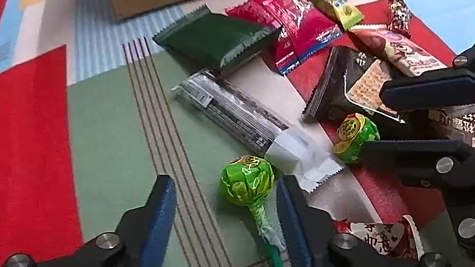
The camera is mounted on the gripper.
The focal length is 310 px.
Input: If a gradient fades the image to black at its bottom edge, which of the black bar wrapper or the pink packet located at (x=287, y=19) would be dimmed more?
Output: the black bar wrapper
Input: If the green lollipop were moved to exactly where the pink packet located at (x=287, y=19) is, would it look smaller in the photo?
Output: yes
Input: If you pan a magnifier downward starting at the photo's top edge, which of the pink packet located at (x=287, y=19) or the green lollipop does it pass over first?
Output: the pink packet
